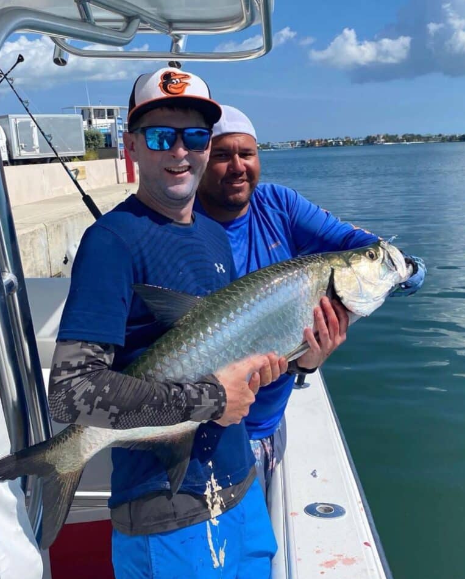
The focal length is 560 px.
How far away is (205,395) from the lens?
1.72 meters

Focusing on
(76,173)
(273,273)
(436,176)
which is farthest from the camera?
(436,176)

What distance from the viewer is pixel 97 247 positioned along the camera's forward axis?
1.67 m

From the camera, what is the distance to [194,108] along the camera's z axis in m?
1.99

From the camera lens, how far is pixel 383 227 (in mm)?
17154

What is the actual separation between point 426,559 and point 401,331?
465cm

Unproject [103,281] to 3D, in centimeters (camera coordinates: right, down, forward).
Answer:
(-37, -2, 164)

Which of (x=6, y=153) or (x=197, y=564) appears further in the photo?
(x=6, y=153)

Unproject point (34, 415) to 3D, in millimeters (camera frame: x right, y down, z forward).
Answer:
(-637, 407, 1823)

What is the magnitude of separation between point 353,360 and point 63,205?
9.28 meters

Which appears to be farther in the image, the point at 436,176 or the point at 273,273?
the point at 436,176

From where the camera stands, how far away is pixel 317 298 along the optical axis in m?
2.26

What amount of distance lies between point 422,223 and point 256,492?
16.7 metres

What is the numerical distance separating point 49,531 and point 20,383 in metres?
0.45

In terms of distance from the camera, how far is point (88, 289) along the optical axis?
163 cm

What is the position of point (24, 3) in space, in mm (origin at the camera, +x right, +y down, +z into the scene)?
(-1091, -1495, 2942)

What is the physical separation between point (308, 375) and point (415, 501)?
1.42 meters

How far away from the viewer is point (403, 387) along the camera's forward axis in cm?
633

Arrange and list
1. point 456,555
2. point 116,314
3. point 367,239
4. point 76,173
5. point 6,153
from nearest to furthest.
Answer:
point 116,314, point 367,239, point 456,555, point 76,173, point 6,153

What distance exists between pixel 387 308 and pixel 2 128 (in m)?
15.5

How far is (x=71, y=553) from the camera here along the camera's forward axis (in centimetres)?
263

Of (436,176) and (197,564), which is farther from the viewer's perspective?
(436,176)

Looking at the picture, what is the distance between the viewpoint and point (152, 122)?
6.39 ft
